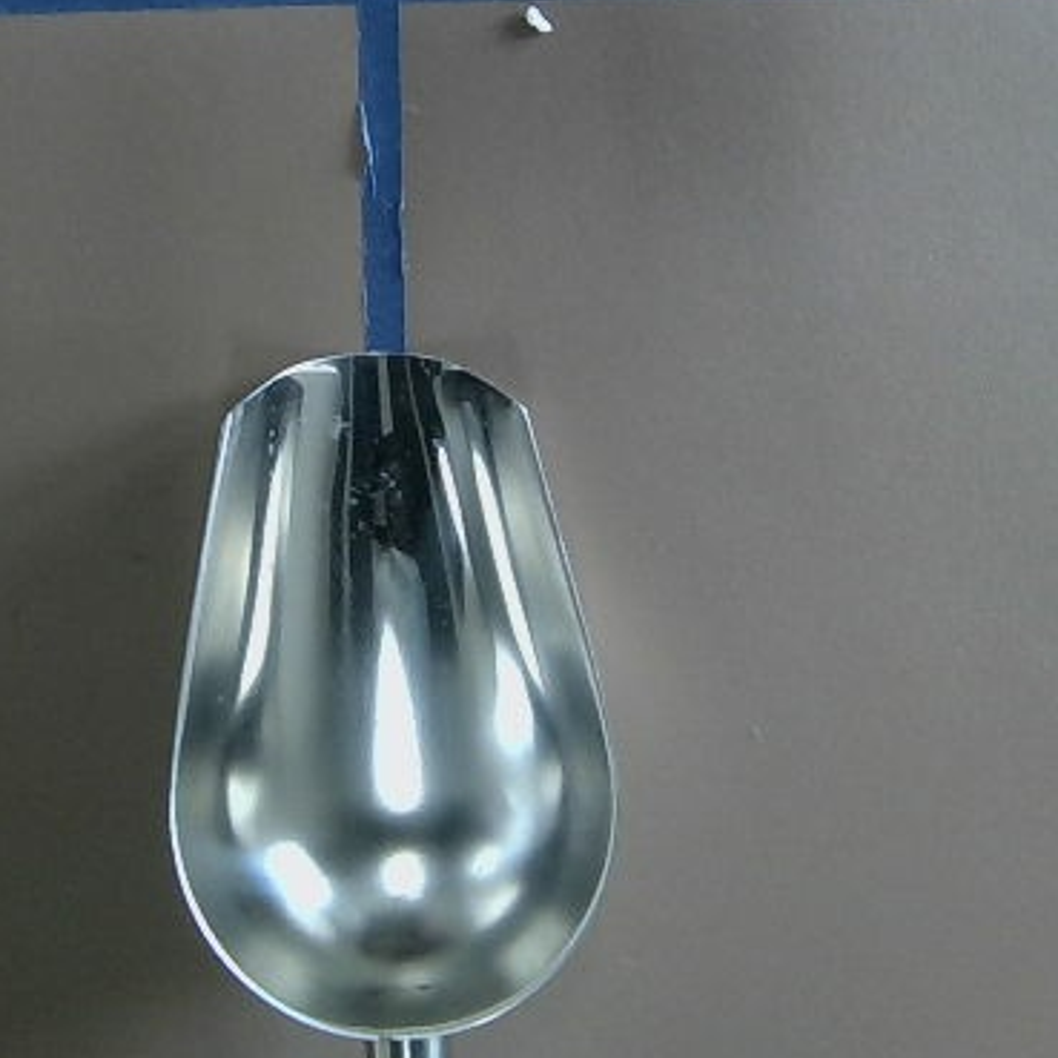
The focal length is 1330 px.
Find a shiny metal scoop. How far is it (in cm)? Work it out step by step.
Pixel: (394, 784)
Opposite edges: (182, 708), (600, 708)
Size in the image = 600 - 182 = 418 px
True size ≈ 9.6 cm
Depth = focal length × true size / size in the image = 1330 × 9.6 / 418 = 30.5 cm
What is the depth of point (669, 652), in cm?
32.6
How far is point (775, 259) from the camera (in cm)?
32.1
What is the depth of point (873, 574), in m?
0.32
